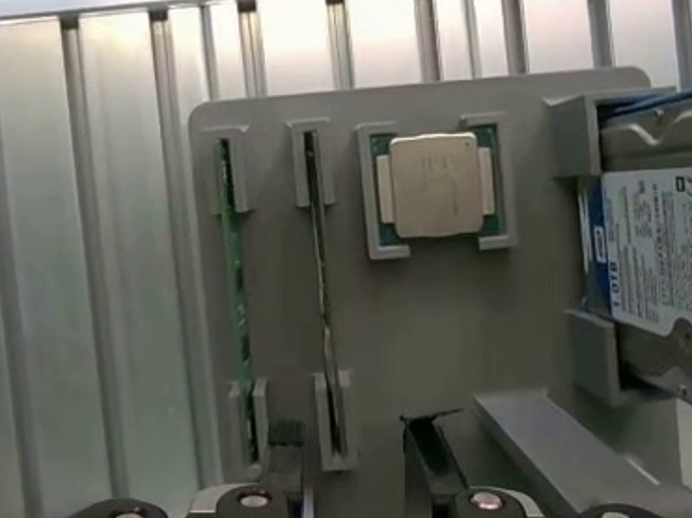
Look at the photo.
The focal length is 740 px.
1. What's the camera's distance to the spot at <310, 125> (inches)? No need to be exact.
12in
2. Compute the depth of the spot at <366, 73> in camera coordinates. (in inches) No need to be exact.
13in
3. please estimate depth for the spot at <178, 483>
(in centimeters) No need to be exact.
34cm
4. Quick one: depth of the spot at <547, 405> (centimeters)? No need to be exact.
32cm
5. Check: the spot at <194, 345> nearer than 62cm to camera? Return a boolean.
True
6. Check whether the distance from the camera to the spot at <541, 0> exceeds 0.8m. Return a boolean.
False
